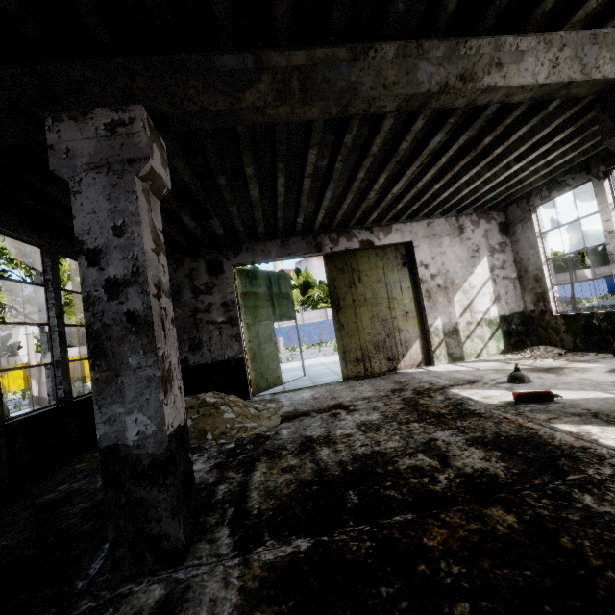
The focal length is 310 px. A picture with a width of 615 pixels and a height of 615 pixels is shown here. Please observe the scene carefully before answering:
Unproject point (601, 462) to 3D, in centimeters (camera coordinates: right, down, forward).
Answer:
(285, 151, 299)

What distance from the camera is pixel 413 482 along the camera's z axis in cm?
315

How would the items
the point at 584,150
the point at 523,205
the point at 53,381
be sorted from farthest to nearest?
the point at 523,205 → the point at 584,150 → the point at 53,381

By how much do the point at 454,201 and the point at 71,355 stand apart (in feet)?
130

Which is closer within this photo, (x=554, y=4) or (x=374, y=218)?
(x=554, y=4)

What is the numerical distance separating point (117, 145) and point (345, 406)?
563 cm

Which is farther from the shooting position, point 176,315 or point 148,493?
point 176,315

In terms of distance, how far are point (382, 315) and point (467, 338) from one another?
2659 millimetres

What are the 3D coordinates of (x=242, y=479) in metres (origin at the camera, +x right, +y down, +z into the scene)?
(-0.81, 2.14, 3.82)

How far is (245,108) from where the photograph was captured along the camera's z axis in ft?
9.84

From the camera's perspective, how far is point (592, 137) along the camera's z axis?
6055mm

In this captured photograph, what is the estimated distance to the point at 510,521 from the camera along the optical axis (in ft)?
7.88

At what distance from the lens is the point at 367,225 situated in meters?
9.27

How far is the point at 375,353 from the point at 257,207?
18.0 ft

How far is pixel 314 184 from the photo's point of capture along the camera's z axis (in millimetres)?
6457

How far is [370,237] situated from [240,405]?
6.05 meters

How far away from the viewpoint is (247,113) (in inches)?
121

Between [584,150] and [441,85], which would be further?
[584,150]

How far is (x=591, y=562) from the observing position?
1937 millimetres

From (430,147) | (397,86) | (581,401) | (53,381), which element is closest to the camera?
(397,86)

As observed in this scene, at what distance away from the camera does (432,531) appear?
2420 millimetres

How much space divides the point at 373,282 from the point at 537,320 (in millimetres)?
5015

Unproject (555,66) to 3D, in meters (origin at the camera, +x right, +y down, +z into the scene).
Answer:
(2.66, -2.57, 3.29)
